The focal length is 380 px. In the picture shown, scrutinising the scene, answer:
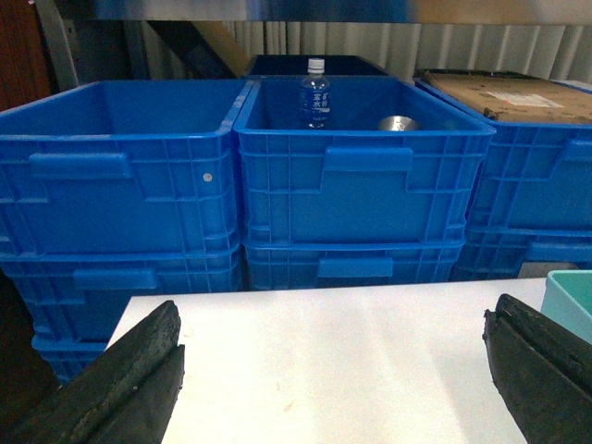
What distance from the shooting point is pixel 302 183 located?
0.464 metres

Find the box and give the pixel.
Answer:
(572, 301)

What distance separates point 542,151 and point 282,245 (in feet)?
1.212

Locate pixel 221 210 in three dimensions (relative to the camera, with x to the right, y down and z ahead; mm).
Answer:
(-98, -27, 456)

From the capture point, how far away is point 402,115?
764 mm

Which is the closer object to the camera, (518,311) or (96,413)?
(96,413)

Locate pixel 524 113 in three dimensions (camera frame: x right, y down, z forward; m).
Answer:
(0.338, -0.182, 0.566)

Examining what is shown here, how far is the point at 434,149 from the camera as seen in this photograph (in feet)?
1.465

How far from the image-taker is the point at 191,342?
0.427 metres

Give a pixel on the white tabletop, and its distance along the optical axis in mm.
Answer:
[332, 360], 410 mm

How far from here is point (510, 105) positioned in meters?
0.611

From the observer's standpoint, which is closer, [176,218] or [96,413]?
[96,413]

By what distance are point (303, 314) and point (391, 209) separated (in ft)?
0.581

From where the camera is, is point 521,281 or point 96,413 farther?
point 521,281

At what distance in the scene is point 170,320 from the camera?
0.308 feet

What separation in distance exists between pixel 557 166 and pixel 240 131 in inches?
16.78

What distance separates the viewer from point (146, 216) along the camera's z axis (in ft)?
1.481

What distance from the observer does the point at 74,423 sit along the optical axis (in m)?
0.062

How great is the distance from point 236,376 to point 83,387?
0.345 m
